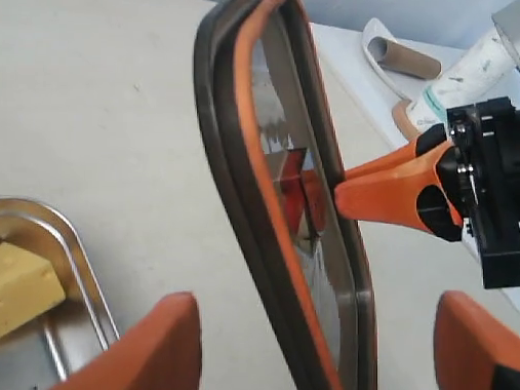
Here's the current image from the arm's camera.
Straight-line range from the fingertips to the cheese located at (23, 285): 28.7 cm.
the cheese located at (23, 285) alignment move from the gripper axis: 19.0 cm to the left, then 9.9 cm down.
